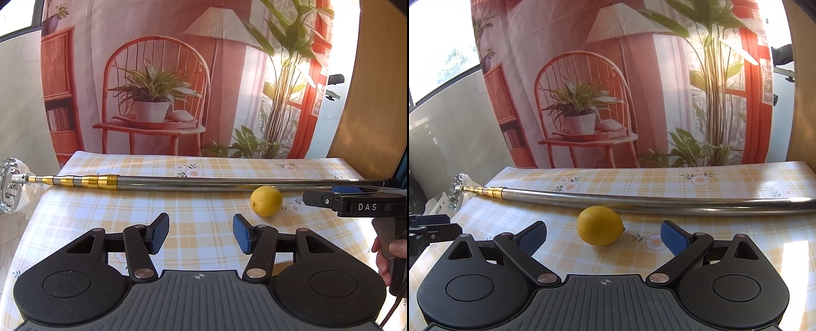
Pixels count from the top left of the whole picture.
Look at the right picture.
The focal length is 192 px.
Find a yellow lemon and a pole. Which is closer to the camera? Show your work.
Yellow lemon: at (600, 225), depth ≈ 24.0 cm
Pole: at (663, 202), depth ≈ 27.2 cm
Comparison: 24.0 < 27.2
Answer: yellow lemon
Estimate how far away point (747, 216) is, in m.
0.225
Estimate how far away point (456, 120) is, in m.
0.988
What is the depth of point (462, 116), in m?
0.997
